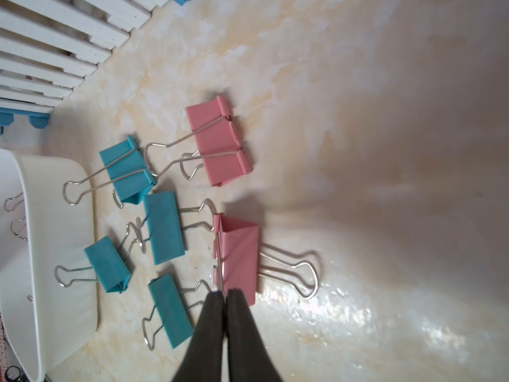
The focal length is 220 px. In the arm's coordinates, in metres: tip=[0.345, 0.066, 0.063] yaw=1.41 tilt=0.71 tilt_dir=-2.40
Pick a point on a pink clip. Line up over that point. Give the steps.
Pink clip: pixel (239, 258)
Spot straight below the gripper: (271, 265)
Offset right in the picture ≈ -0.013 m
Offset up in the picture ≈ 0.006 m
Picture right, in the arm's axes = (cos(yaw), sin(yaw)) = (cos(1.41), sin(1.41)) = (0.160, 0.987)
Picture up, in the arm's axes = (-sin(yaw), cos(yaw)) = (-0.987, 0.160)
Move = offset right * picture right + offset up * picture up = -0.013 * (0.160, 0.987) + 0.006 * (-0.987, 0.160) = (-0.008, -0.012) m
Target = tip + move = (0.345, 0.066) + (-0.008, -0.012) = (0.337, 0.054) m
Distance to move = sqrt((-0.008)^2 + (-0.012)^2) = 0.014 m
Already lined up (within 0.02 m)? 0.014 < 0.02, so yes
